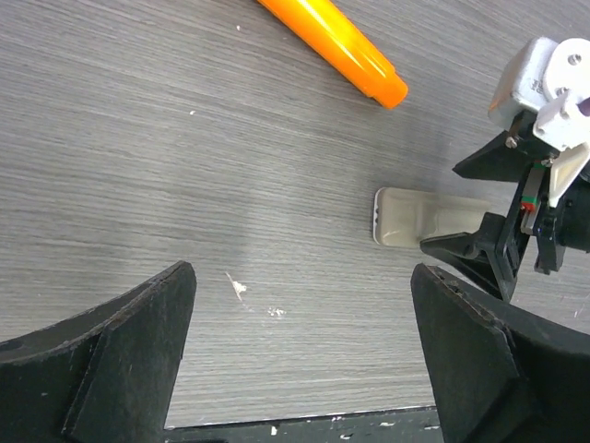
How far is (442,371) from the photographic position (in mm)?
116

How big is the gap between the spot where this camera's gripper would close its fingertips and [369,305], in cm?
20.7

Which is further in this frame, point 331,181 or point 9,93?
point 331,181

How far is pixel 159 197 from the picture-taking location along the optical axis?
27.1 cm

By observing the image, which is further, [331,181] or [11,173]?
[331,181]

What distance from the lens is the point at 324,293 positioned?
32.3 cm

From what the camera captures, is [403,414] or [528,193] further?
[403,414]

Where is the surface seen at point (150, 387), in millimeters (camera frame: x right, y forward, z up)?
(-38, 107, -44)

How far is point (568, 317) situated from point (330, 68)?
0.41 meters

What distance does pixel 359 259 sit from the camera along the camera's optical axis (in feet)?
1.10

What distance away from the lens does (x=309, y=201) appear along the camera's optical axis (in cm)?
31.6

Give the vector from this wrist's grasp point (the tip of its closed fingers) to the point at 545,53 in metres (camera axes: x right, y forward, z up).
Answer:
(0.112, 0.029, 0.097)

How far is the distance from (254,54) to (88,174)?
14.2 centimetres

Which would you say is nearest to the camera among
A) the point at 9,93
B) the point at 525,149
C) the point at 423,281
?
the point at 423,281

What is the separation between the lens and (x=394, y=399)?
0.35 m

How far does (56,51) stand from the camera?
0.807ft

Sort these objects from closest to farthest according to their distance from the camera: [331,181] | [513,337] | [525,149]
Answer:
[513,337] < [525,149] < [331,181]

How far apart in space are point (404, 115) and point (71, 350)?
13.04 inches

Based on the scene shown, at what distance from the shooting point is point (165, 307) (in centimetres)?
11.8

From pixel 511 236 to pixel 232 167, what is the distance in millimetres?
188

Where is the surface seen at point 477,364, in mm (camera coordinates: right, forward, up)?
(43, 92, -34)

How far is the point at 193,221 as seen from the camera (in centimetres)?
28.0

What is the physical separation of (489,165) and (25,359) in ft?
1.04

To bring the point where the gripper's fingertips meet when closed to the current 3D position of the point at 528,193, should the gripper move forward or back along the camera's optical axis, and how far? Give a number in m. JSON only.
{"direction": "forward", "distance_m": 0.064}

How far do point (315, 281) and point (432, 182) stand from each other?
0.490 feet

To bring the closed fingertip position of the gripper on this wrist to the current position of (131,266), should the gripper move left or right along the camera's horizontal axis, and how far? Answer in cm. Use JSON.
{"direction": "left", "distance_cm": 11.2}

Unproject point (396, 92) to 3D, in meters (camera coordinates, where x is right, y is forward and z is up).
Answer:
(0.082, 0.316, 0.104)
